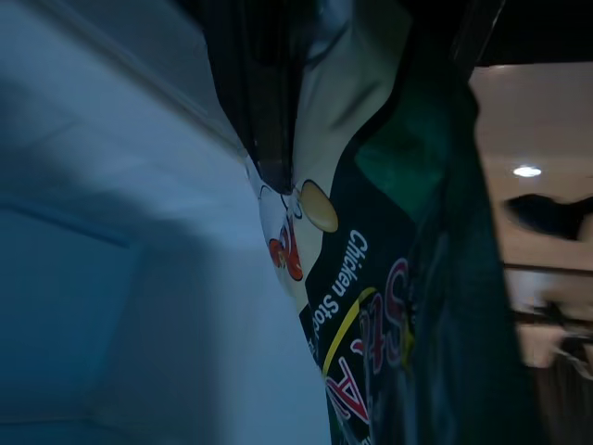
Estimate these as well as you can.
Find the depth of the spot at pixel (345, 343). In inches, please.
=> Around 4.0 inches
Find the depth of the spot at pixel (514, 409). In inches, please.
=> Around 2.3 inches
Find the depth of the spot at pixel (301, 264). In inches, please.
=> Around 4.1 inches
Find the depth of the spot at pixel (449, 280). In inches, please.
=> Around 2.9 inches
